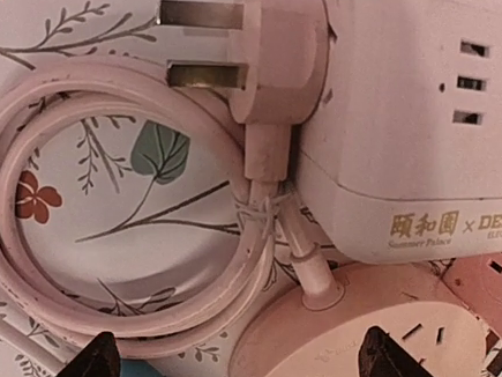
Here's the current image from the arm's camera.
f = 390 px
> With two side-by-side cameras at this spot, which would have the bigger pixel offset between views: the pale cube socket at column 429, row 117 or the round pink socket at column 349, row 361?
the pale cube socket
> To slide the pale cube socket at column 429, row 117 toward the plug at column 278, row 47, which way do I push it, right or left, from the camera's view?
left
> Along the image's horizontal, which way should someone push the pale cube socket at column 429, row 117 to move it toward the plug at column 278, row 47, left or right?
left
> If a sonar at the camera pinged, whose echo would come back last, the pale cube socket at column 429, row 117 or the round pink socket at column 349, row 361?
the round pink socket
